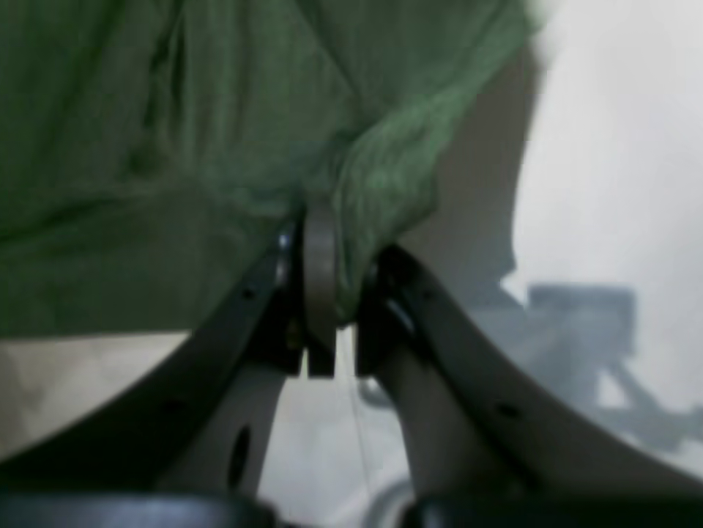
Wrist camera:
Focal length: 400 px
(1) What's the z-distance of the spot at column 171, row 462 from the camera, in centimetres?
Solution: 4.6 cm
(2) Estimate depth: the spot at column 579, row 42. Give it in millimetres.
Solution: 197 mm
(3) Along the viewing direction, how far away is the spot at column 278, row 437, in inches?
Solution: 11.4 in
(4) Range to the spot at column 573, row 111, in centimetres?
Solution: 20.1 cm
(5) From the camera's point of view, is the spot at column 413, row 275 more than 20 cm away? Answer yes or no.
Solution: no
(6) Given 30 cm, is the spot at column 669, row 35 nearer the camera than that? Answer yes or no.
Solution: yes
